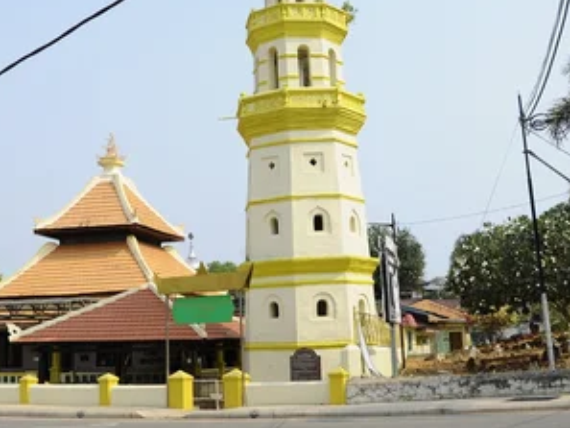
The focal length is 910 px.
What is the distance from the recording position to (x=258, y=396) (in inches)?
1006

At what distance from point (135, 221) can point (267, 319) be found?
33.3 ft

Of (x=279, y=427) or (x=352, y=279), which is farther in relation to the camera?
(x=352, y=279)

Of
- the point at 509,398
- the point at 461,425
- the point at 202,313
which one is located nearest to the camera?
the point at 461,425

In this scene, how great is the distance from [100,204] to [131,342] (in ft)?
27.5

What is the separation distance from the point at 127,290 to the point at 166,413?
9.59 m

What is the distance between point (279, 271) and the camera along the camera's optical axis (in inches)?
1125

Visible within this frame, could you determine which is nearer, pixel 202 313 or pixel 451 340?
pixel 202 313

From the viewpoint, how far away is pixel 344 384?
24752 millimetres

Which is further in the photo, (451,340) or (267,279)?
(451,340)

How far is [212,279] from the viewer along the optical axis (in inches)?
1127

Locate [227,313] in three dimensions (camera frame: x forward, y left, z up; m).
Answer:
(27.30, 1.74, -2.97)

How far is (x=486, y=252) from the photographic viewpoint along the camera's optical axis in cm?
4966

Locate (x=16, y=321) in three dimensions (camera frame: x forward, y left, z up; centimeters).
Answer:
(3583, 1071, -429)

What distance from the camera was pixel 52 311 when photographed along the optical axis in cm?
3612

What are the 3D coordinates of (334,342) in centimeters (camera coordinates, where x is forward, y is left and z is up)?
(2803, -149, -389)

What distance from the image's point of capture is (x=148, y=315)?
31.6 m

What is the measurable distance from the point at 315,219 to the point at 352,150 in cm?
293

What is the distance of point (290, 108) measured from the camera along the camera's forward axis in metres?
28.9

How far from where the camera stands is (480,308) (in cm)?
5056

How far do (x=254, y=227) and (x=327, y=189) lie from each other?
269 cm

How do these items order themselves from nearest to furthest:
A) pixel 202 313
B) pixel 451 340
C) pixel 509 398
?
pixel 509 398
pixel 202 313
pixel 451 340

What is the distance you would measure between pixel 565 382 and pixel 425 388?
348cm
